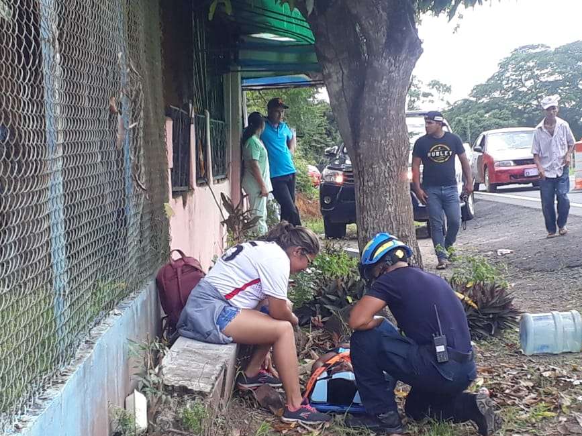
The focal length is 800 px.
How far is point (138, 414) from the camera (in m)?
3.818
